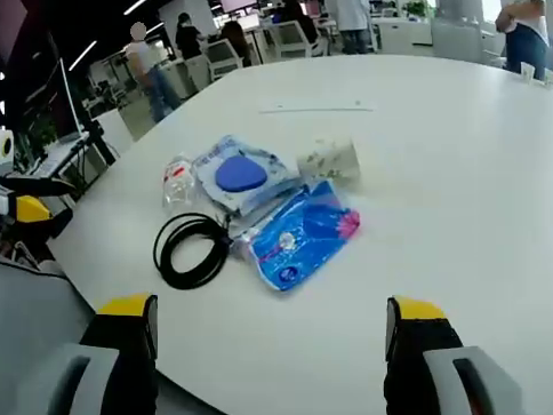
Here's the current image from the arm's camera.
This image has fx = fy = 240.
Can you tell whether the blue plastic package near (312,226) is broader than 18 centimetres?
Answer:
Nope.
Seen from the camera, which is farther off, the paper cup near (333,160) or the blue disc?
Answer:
The blue disc, by depth.
